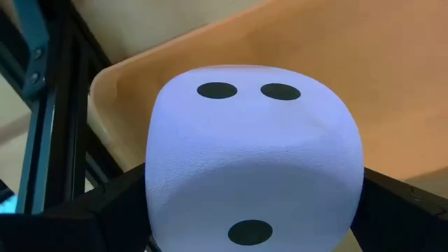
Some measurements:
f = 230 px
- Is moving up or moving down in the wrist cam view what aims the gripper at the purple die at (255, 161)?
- up
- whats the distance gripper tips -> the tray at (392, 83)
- 5.6 inches
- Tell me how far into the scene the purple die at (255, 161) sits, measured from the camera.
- 2.8 inches
